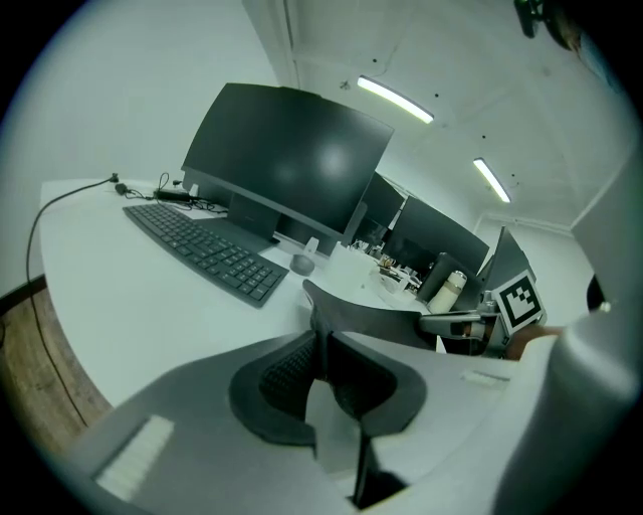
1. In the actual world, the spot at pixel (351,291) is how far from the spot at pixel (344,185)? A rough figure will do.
26 centimeters.
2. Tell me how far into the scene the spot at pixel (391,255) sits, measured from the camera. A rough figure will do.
80 centimeters.
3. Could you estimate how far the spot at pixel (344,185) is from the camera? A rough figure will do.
33 centimeters.
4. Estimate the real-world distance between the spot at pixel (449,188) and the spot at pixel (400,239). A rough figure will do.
361 centimeters.
